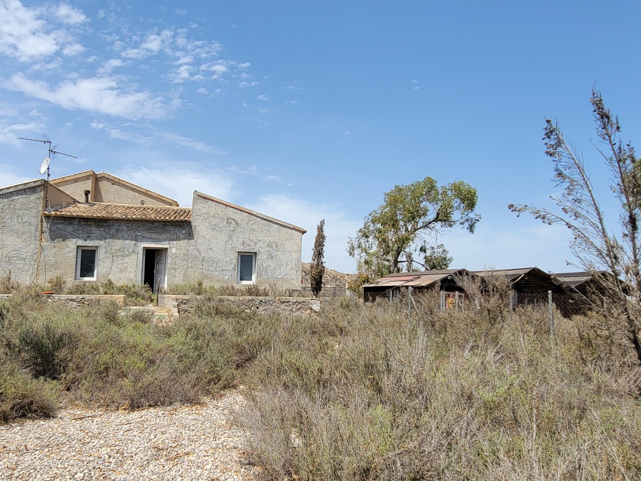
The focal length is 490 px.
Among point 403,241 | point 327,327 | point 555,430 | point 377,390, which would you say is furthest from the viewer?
point 403,241

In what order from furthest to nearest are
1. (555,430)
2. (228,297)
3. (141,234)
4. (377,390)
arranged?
(141,234)
(228,297)
(377,390)
(555,430)

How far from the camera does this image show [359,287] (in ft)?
70.6

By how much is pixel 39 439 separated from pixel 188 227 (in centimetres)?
1243

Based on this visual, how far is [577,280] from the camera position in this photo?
16.4 metres

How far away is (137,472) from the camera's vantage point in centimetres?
354

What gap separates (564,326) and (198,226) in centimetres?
1164

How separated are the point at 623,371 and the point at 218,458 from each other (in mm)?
4667

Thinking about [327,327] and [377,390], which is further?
[327,327]

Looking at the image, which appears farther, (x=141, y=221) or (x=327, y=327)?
(x=141, y=221)

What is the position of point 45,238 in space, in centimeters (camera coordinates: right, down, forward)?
(-871, -6, 1481)

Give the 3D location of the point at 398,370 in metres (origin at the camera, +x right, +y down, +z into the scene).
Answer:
(0.65, 1.11, 4.19)

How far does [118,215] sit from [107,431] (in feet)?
40.2

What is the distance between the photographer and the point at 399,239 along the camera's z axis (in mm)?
24218

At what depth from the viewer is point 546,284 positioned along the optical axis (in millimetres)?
15976

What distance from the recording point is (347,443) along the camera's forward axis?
3.13 meters

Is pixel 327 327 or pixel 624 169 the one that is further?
pixel 327 327

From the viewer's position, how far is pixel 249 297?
13.1m

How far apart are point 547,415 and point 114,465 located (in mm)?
3174

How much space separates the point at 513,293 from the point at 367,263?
15098mm

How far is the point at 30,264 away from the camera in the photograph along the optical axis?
1457cm

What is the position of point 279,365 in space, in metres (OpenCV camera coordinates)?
(-0.51, 1.52, 5.86)

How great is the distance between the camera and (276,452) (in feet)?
11.3
